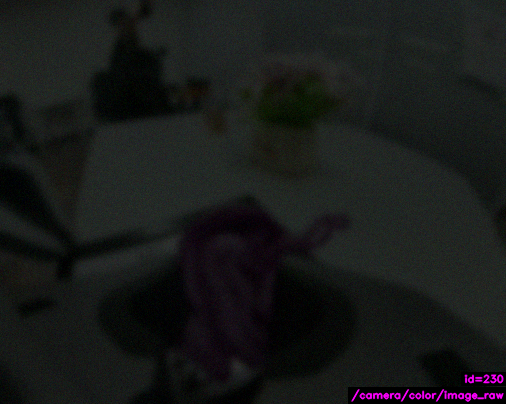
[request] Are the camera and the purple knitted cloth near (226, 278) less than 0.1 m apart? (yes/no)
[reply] yes
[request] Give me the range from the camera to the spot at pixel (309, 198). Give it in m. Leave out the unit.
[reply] 0.237
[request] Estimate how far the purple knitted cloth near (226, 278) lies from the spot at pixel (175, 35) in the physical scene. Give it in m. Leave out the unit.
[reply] 3.951
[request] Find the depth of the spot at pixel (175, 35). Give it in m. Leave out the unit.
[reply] 2.009
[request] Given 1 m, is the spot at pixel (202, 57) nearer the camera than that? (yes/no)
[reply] no
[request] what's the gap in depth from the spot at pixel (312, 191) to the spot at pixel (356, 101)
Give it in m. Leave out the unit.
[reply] 0.761
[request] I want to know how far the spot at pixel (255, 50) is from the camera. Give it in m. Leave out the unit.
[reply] 1.381
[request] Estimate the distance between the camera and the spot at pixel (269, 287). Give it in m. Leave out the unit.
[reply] 0.086
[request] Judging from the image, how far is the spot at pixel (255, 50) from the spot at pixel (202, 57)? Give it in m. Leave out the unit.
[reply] 1.182
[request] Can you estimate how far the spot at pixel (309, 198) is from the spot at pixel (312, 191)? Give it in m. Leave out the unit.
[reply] 0.023
